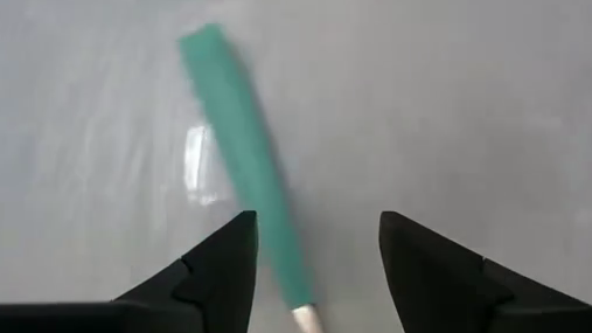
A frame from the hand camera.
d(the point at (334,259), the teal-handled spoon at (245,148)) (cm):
6.1
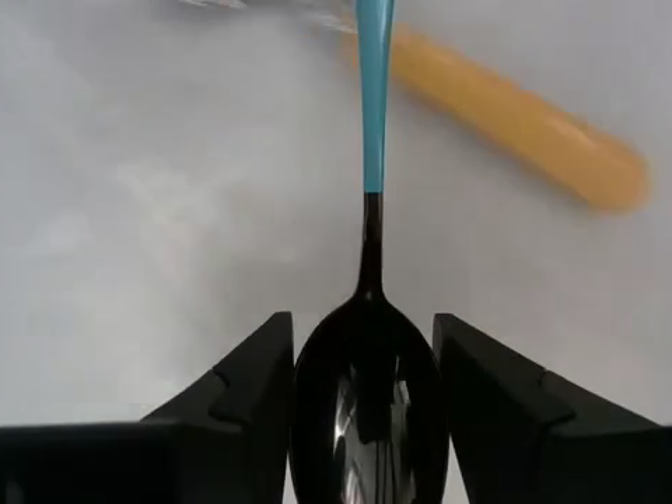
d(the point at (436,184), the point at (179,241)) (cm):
8.7
